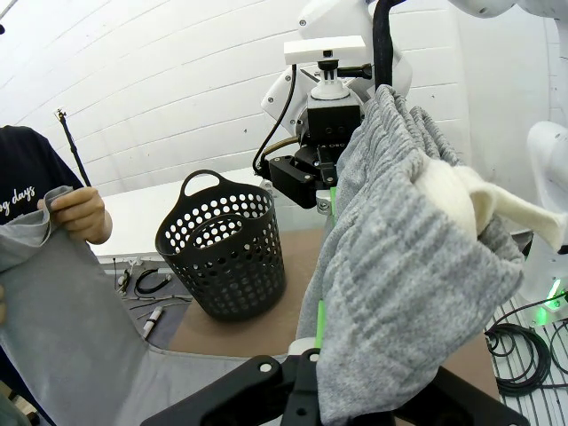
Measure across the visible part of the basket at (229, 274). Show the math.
Real size ≈ 20.4 cm
Edge pixels: (160, 255), (278, 236)
Size in pixels = √((278 − 160)² + (255 − 236)²) = 120 px
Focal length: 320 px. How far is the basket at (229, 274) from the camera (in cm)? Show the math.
Depth = focal length × real size / size in pixels = 320 × 20.4 / 120 = 54.4 cm
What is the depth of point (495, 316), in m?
0.57
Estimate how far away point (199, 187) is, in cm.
131.9
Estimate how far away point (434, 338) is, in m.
0.07
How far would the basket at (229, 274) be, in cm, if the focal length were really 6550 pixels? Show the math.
Depth = focal length × real size / size in pixels = 6550 × 20.4 / 120 = 1113.5 cm
